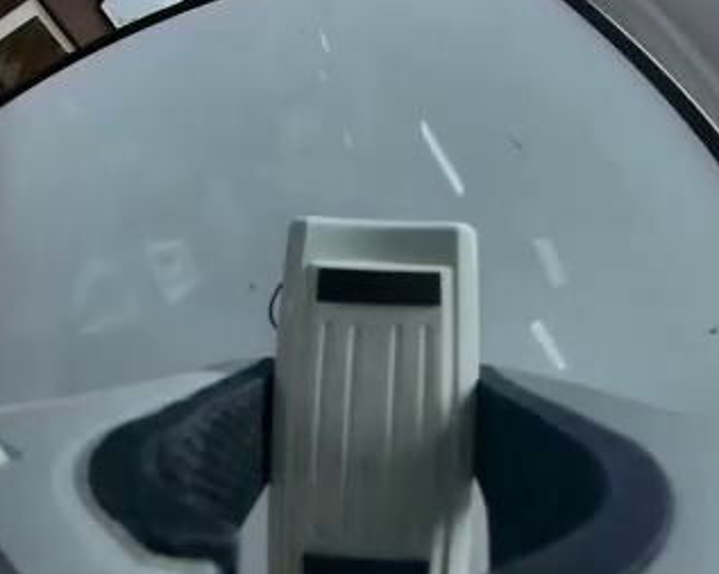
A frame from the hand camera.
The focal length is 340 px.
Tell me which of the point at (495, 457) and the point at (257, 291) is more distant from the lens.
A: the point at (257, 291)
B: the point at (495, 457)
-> A
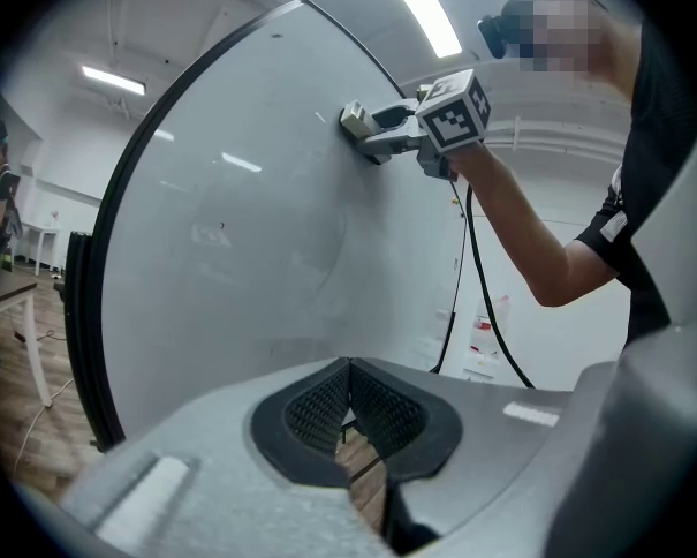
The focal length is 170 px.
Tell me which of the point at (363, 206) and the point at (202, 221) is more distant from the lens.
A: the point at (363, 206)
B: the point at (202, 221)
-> A
